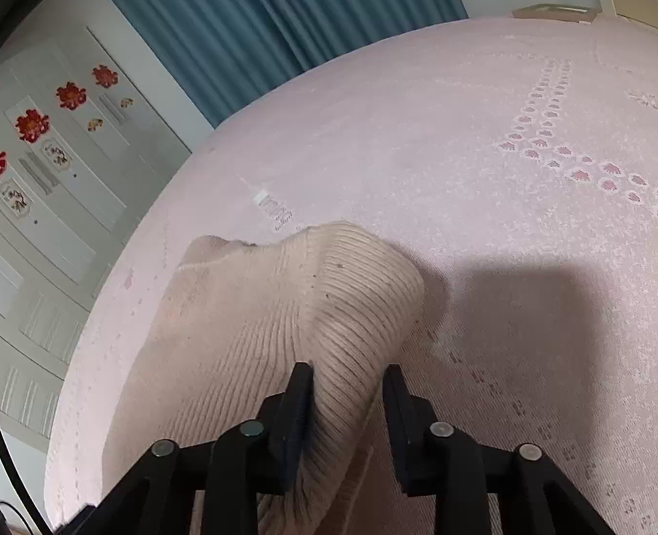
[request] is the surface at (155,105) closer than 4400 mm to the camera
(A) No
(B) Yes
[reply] (B)
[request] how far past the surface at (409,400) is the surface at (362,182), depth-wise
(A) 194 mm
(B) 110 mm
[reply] (A)
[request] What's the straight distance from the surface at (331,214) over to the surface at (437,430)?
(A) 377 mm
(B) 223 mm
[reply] (B)
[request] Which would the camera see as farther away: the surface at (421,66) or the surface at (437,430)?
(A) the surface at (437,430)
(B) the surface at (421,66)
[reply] (B)
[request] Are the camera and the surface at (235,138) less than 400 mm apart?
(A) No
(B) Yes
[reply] (A)
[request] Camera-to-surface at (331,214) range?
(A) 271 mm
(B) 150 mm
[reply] (A)
